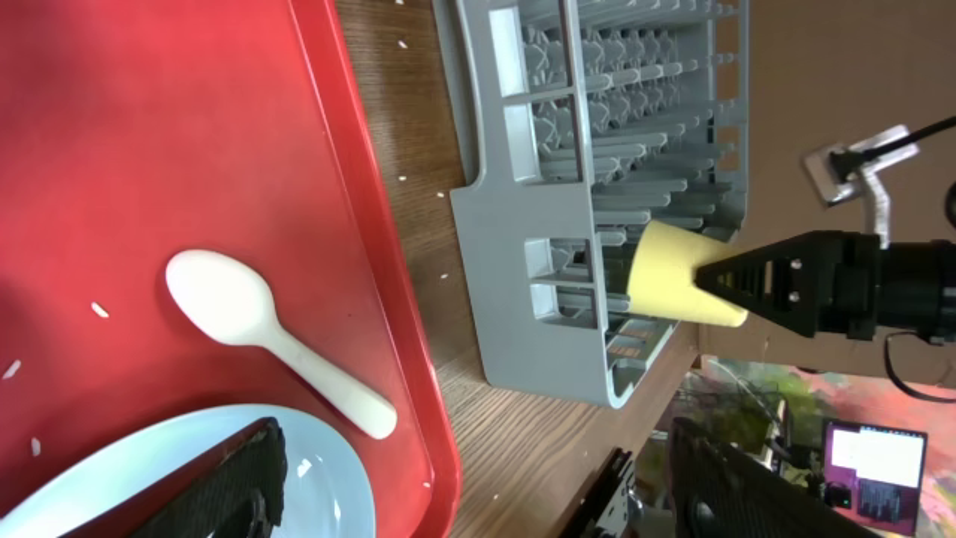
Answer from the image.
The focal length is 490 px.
In the wrist camera view, aligning the jaws with the red tray seen at <187, 142> takes a move of 12.1 centimetres left and 3.2 centimetres up.
Seen from the gripper's frame, the fingertips reach the plate seen at <330, 507> by moving 8.1 centimetres left, 16.1 centimetres down and 10.9 centimetres forward.
The red tray seen at <187, 142> lies at roughly 20.1 centimetres from the camera.
